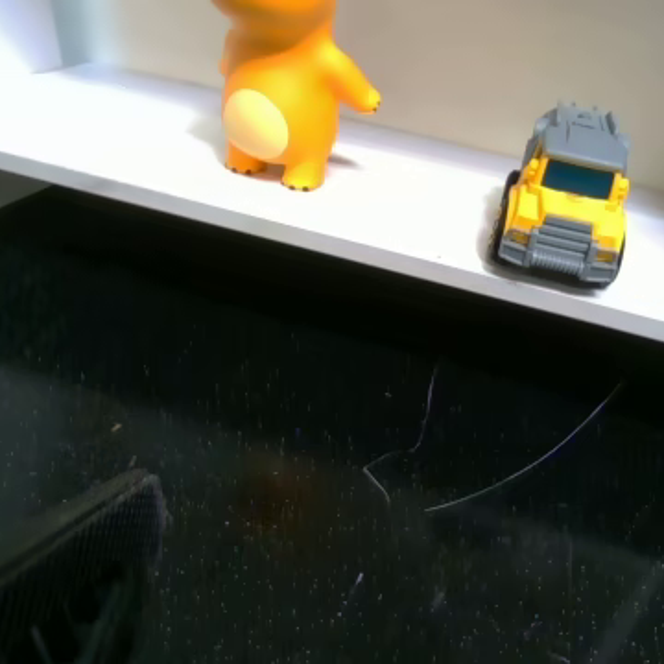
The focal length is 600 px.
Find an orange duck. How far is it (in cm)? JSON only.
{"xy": [279, 93], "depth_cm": 31.0}
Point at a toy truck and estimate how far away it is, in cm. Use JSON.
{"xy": [567, 192], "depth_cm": 27.7}
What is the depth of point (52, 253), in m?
0.42
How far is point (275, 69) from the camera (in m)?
0.31
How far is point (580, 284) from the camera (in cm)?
30.1
